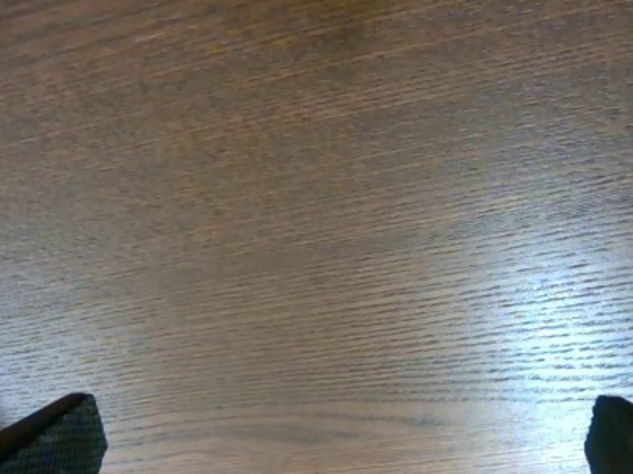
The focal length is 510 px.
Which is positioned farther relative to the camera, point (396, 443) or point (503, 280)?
point (396, 443)

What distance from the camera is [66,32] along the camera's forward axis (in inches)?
5.80

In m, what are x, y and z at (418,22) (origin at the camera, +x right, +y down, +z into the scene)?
(0.028, -0.059, 0.139)

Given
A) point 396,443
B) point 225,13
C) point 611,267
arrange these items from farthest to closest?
point 396,443 → point 611,267 → point 225,13

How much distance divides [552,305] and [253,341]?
0.360ft

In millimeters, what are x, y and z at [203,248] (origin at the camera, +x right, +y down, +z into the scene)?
(-38, 4, 177)

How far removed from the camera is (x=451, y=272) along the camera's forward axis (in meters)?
0.17

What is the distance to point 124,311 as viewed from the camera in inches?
7.55

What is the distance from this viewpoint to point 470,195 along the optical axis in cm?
16.1

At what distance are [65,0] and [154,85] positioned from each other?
0.104 feet

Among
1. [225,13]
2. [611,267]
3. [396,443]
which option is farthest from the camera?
[396,443]

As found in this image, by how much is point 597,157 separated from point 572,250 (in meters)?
0.03

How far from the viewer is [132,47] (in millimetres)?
148

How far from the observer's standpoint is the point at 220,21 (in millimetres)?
143

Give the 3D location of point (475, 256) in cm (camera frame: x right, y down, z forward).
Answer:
(5.4, 0.7, 17.1)

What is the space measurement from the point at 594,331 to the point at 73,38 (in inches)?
7.78

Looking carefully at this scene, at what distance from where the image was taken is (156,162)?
16.4 centimetres

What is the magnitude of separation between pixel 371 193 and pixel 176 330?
0.09m

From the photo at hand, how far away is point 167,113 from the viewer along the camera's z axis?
156 millimetres

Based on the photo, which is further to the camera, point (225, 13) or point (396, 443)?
point (396, 443)

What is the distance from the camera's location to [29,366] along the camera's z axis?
20.7cm

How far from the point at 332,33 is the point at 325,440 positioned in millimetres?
161

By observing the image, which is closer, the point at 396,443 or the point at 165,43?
the point at 165,43
